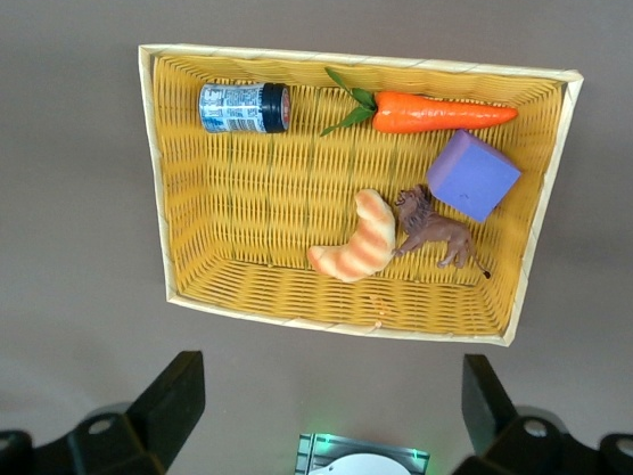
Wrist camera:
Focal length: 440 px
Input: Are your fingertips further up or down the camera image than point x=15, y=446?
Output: up
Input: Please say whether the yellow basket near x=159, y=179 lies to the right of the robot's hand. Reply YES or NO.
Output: NO
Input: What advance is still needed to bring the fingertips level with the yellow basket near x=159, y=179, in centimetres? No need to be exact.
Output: 28 centimetres
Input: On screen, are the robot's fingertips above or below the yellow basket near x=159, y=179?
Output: below
